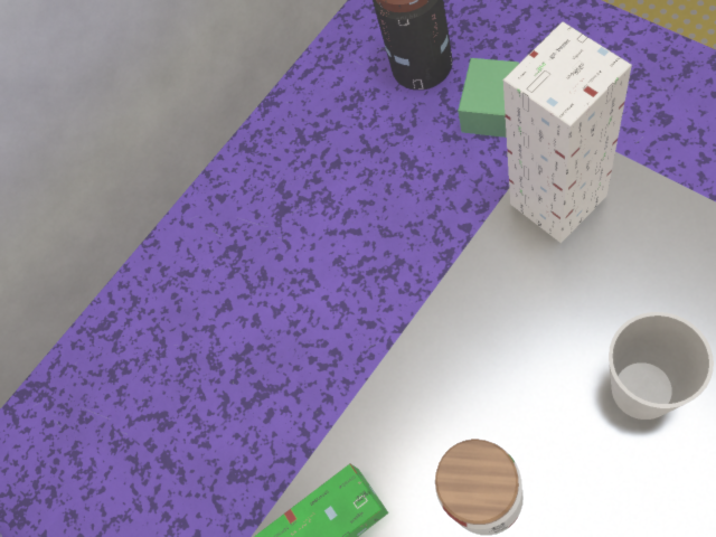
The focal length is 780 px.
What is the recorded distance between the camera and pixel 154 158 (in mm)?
986

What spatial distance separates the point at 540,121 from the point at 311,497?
363 mm

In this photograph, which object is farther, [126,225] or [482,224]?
[126,225]

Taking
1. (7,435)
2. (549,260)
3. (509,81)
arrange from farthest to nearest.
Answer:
(7,435)
(549,260)
(509,81)

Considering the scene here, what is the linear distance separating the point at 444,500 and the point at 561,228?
0.925 ft

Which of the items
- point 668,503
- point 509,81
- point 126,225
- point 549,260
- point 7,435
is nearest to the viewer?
point 509,81

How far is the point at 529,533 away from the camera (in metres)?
0.661

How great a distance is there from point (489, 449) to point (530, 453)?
121 millimetres

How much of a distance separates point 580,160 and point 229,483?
42.5cm

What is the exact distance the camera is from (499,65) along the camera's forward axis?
2.579ft

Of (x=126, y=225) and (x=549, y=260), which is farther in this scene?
(x=126, y=225)

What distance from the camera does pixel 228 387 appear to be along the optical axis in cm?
76.5

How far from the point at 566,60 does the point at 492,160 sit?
225mm

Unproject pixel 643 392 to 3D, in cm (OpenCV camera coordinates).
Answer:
(24.8, 10.7, 68.0)

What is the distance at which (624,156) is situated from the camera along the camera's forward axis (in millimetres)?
770

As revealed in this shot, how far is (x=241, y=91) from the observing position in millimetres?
1051

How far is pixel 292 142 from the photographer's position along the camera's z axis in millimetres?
855

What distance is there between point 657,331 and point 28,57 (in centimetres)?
63.1

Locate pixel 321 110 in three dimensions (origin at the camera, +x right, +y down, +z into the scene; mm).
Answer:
(-40, -174, 863)

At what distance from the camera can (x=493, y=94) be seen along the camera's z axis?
77.5 centimetres

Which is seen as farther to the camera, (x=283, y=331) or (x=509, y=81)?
(x=283, y=331)

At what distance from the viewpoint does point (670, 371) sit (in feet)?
2.197

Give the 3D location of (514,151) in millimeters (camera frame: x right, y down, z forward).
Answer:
(133, -100, 669)
